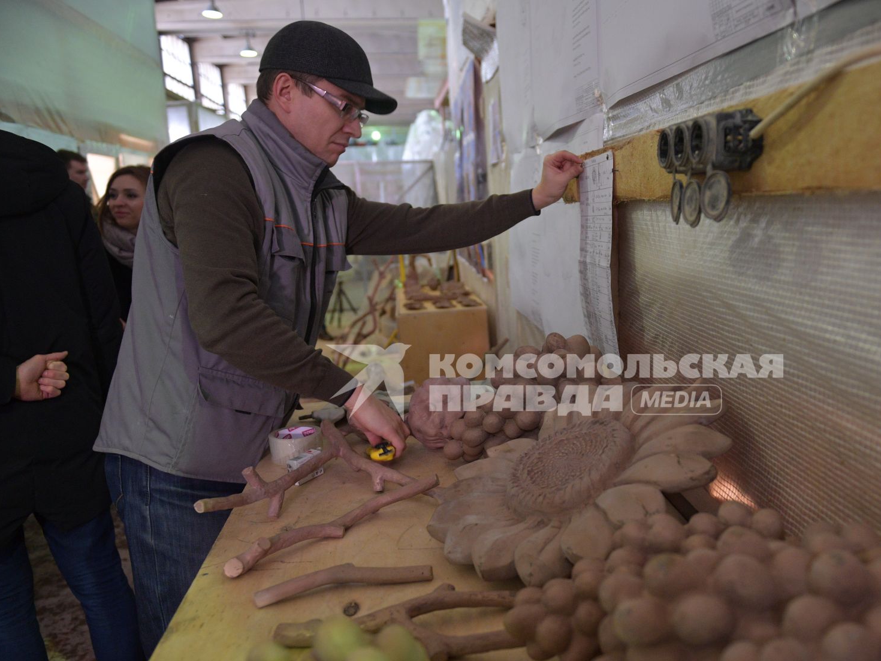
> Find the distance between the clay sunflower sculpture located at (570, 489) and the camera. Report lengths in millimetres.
965 millimetres
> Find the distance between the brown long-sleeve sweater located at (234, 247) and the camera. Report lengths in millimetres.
1249 millimetres
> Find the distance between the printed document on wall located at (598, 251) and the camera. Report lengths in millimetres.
1351 millimetres
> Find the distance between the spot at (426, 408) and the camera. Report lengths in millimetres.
1397 millimetres
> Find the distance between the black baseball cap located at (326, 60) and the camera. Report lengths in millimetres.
1358 millimetres
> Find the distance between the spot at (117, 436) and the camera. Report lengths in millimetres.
1445 millimetres
